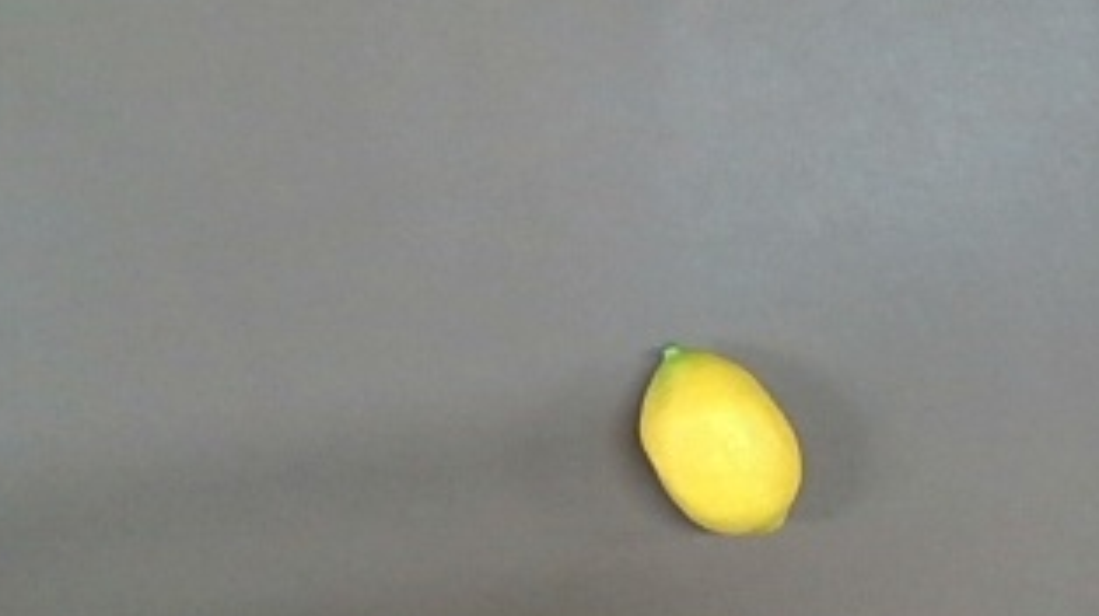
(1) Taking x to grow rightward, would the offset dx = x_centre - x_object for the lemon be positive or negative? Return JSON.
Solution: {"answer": "negative"}
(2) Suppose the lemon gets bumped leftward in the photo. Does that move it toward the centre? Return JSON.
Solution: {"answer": "yes"}
